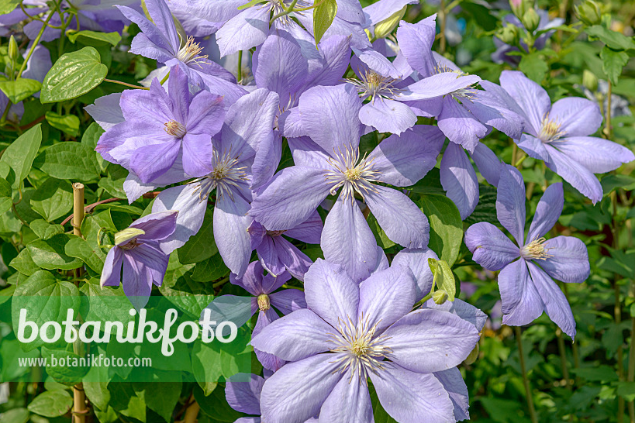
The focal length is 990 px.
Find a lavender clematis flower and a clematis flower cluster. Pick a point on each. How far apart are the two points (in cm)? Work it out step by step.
Lavender clematis flower: pixel (361, 355), depth ≈ 75.1 cm
Clematis flower cluster: pixel (294, 158), depth ≈ 77.2 cm
Gap across the image ≈ 15.8 cm
Depth gap = 77.2 - 75.1 = 2.1 cm
Distance = sqrt(gap across the image^2 + depth gap^2) = sqrt(15.8^2 + 2.1^2) = 15.9 cm
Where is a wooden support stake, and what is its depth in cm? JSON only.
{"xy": [77, 387], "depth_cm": 89.3}
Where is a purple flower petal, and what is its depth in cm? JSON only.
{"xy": [414, 399], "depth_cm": 74.2}
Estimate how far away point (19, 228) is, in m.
0.873
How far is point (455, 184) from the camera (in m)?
0.803
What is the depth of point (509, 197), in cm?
82.8
